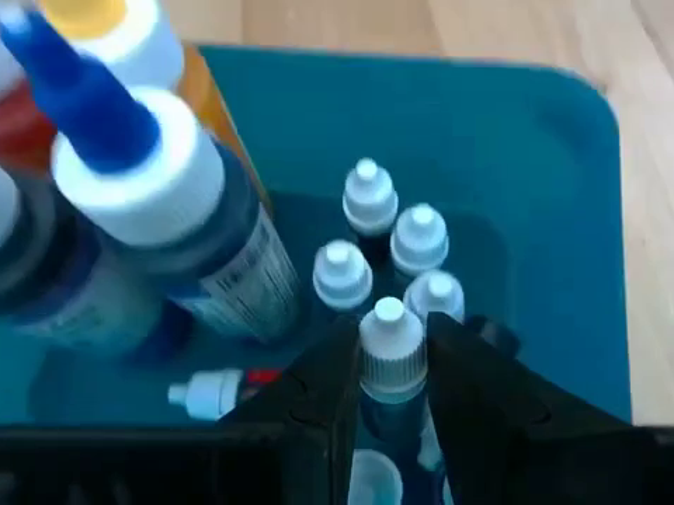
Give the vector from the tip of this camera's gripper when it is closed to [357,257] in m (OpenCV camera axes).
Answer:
(-0.009, -0.019, 0.018)

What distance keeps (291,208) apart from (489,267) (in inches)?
3.19

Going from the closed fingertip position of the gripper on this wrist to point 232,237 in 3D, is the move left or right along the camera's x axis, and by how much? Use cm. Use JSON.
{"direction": "left", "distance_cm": 3.7}

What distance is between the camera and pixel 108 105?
75mm

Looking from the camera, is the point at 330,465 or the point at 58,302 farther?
the point at 58,302

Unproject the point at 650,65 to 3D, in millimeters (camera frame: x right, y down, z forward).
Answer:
(145, -87, 203)

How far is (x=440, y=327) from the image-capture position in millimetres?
96

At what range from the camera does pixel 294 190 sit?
0.617 feet

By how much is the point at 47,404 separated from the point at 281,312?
9.3 centimetres

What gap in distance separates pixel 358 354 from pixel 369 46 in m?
0.185

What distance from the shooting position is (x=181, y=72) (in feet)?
0.349

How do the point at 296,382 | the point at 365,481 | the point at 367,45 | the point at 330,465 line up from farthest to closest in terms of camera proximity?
the point at 367,45 → the point at 365,481 → the point at 296,382 → the point at 330,465

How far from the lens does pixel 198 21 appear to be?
0.247 m

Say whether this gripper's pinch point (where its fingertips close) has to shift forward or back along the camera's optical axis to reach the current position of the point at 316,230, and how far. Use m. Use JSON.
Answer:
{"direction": "forward", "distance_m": 0.073}

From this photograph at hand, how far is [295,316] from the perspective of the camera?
0.158 metres

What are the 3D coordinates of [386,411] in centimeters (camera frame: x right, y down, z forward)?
(1.2, 3.8, 10.6)

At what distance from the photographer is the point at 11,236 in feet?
0.310

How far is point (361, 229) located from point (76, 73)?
8.7cm

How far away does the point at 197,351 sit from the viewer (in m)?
0.164

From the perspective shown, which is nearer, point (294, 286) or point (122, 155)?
point (122, 155)

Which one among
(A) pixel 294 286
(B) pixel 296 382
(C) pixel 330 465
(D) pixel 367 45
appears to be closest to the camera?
(C) pixel 330 465

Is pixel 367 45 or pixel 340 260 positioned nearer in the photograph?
pixel 340 260

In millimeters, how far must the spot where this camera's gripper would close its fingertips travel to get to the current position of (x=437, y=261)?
32

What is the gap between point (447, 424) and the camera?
8.4 cm

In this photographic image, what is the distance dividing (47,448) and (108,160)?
0.058 m

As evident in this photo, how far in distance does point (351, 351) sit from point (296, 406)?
2.2 cm

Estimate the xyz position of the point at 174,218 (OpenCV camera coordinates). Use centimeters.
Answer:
(-3.1, -0.7, 8.9)
